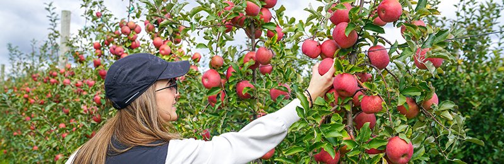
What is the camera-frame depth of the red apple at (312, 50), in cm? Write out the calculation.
Opposite edges: (301, 48), (320, 48)
Actual size parallel to the image plane ~ 8.8 cm
Size in the image = 320 - 301 = 19 px
Focal length ~ 300 px
Depth = focal length * actual size / size in the image = 300 * 8.8 / 19 = 138.9 cm
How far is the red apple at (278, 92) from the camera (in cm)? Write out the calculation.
Opposite edges: (269, 90), (290, 90)
Actual size parallel to the image plane ~ 11.1 cm
Size in the image = 290 - 269 = 21 px
Depth = focal length * actual size / size in the image = 300 * 11.1 / 21 = 158.6 cm
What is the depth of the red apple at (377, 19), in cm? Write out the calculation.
Opposite edges: (372, 11), (383, 26)
Actual size parallel to the image plane ~ 7.5 cm
Size in the image = sqrt((383 - 372)**2 + (26 - 11)**2) = 19 px
Depth = focal length * actual size / size in the image = 300 * 7.5 / 19 = 118.4 cm
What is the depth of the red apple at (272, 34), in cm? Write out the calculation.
Opposite edges: (267, 37), (282, 28)
Actual size parallel to the image plane ~ 10.0 cm
Size in the image = sqrt((282 - 267)**2 + (37 - 28)**2) = 17 px
Depth = focal length * actual size / size in the image = 300 * 10.0 / 17 = 176.5 cm
